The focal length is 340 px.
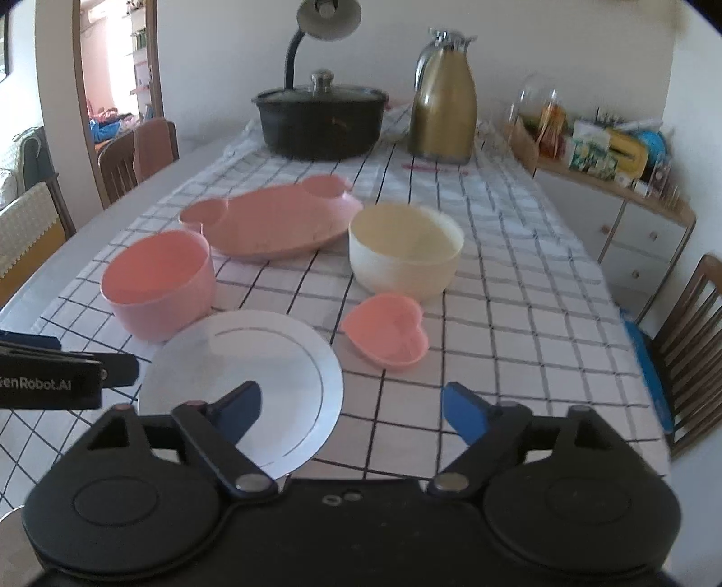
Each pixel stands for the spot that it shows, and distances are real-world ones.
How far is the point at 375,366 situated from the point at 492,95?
3.208ft

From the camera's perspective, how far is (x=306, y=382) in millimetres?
247

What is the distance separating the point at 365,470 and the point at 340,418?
1.69 inches

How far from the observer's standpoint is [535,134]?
0.720m

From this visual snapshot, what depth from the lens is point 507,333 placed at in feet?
0.973

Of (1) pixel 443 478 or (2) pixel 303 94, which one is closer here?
(1) pixel 443 478

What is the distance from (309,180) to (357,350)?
28.8 cm

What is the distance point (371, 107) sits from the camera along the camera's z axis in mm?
545

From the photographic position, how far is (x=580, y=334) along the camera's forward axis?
11.64 inches

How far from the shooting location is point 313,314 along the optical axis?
0.306m

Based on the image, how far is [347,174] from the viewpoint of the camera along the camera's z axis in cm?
56.2

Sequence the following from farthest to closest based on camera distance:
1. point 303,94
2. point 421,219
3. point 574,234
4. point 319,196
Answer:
point 574,234 → point 303,94 → point 319,196 → point 421,219

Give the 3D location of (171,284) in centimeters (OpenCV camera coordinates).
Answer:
(-18.8, -2.3, 31.0)

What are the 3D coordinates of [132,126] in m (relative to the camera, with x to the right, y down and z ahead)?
(-2.364, -1.927, 2.615)

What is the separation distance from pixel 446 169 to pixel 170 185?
1.761ft

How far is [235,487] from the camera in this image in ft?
0.172

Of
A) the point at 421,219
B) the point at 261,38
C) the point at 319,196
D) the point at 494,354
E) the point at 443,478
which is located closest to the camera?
the point at 443,478

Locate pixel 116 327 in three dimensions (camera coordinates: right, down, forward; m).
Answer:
(-0.240, 0.021, 0.277)

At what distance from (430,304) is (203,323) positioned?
211mm

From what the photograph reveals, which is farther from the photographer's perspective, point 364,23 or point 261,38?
point 261,38

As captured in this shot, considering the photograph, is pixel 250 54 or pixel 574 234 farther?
pixel 250 54

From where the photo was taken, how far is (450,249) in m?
0.323

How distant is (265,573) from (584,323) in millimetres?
383
